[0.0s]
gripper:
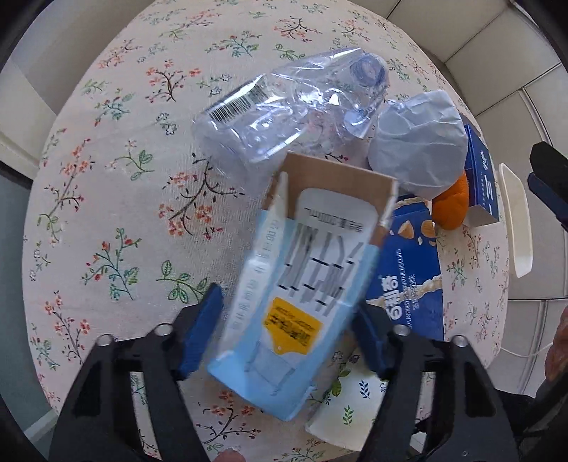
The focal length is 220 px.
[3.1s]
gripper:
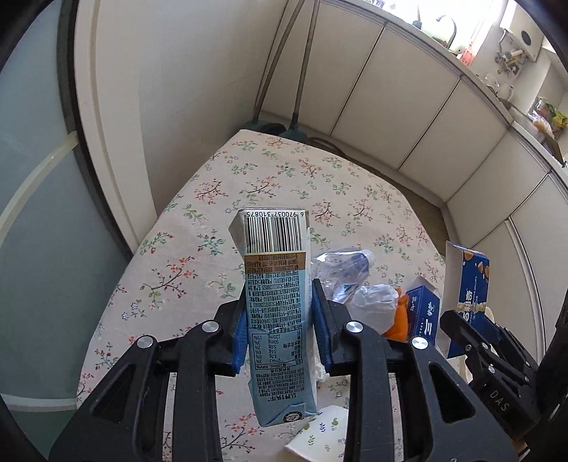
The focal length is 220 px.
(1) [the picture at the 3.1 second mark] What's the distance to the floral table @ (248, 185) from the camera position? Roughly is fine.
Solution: 0.38 metres.
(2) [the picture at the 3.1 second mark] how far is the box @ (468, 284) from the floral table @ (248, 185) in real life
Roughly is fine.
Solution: 0.36 metres.
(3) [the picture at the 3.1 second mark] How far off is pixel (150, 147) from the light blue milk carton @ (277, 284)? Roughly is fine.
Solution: 0.45 metres.
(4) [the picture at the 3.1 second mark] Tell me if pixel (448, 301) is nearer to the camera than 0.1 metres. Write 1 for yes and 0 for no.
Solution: 0
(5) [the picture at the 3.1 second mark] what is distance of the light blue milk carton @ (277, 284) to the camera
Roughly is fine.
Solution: 0.10 metres.
